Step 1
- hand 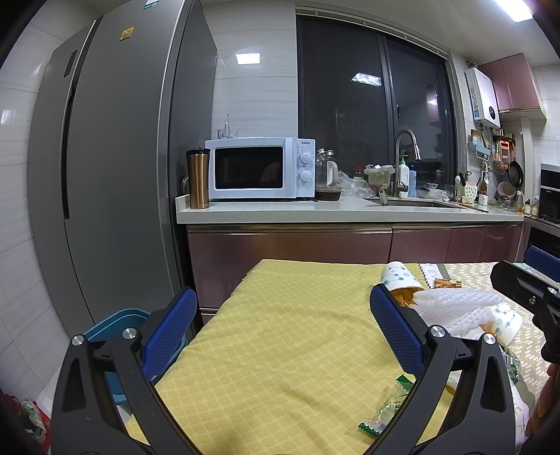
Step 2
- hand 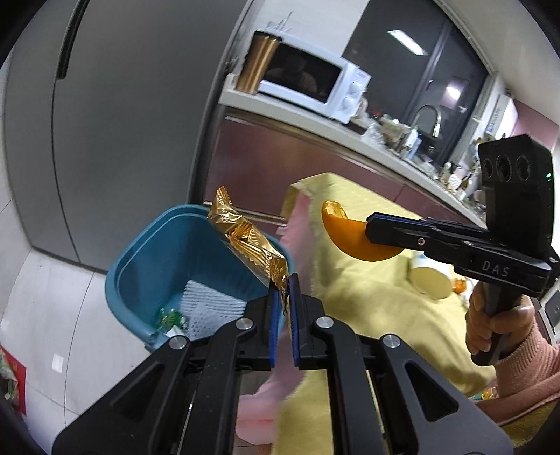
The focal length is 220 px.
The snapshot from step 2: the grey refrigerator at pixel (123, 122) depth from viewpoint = 38.7 cm
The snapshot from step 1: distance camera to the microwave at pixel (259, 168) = 83.7 cm
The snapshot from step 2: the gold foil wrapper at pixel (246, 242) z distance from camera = 14.1 cm
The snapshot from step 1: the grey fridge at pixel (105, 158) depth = 50.0 cm
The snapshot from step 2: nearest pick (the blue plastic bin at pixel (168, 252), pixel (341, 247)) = pixel (341, 247)
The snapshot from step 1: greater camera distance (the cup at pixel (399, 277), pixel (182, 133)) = pixel (182, 133)
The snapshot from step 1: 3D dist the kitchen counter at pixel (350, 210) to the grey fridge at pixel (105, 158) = 84.2 cm
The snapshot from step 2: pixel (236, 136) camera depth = 57.2 cm
